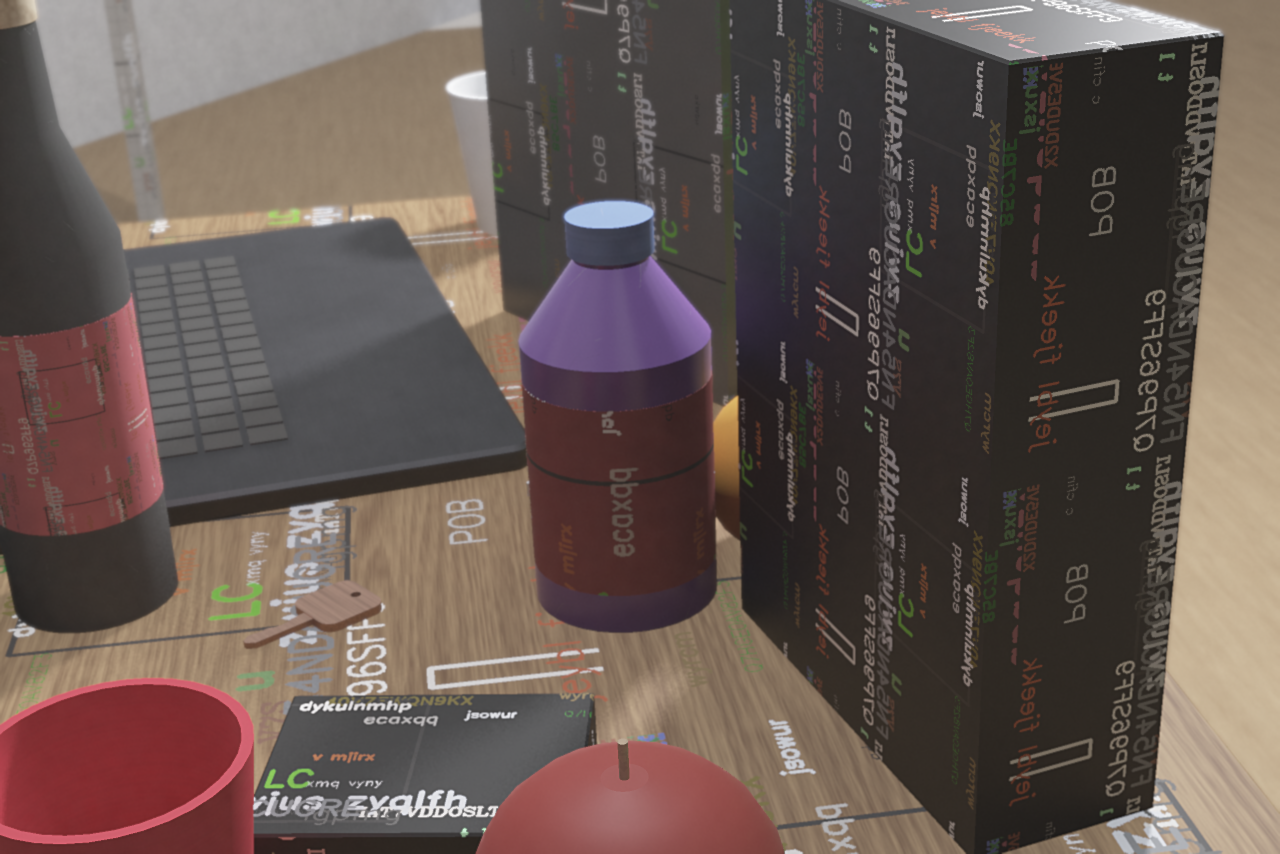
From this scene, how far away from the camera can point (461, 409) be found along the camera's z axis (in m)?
0.790

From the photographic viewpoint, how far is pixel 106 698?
1.514 ft

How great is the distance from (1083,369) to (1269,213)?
120.17 inches

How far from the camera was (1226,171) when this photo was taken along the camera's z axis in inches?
139.83

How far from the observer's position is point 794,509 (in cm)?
58.0

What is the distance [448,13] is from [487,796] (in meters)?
4.936

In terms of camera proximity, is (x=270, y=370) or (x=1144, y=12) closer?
(x=1144, y=12)

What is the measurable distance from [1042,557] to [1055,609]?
18 millimetres

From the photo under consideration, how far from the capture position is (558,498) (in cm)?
61.9

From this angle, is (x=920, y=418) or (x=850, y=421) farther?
(x=850, y=421)

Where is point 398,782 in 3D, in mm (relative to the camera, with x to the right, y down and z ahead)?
(-68, 100, 506)

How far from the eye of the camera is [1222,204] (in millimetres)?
3358

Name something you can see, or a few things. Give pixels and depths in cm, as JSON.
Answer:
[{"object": "key", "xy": [324, 612], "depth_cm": 64.7}, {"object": "laptop", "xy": [309, 371], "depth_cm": 83.8}]

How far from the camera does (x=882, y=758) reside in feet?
1.811

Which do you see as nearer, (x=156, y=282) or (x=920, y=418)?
(x=920, y=418)

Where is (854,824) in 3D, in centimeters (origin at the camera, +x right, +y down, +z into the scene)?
(6.3, 11.7, 52.6)

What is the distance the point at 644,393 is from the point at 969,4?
17.9cm

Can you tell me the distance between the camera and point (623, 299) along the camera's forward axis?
1.956ft
